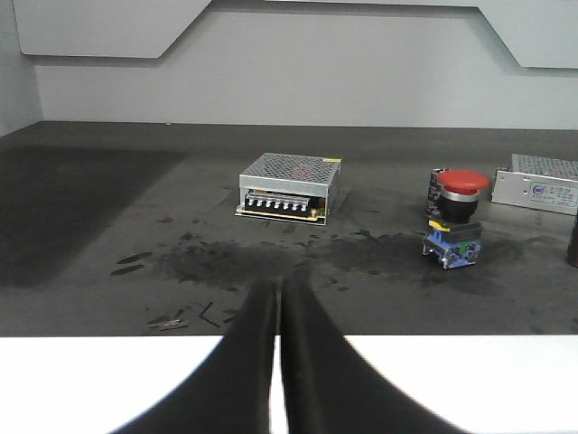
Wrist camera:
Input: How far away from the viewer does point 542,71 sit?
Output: Its depth is about 951 mm.
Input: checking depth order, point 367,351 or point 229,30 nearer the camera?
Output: Should be point 367,351.
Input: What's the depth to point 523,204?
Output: It's roughly 517 mm from the lens.
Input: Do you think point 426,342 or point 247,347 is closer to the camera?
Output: It's point 247,347.
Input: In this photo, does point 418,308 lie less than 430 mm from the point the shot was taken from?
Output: yes
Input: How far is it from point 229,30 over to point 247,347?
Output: Close to 893 mm.
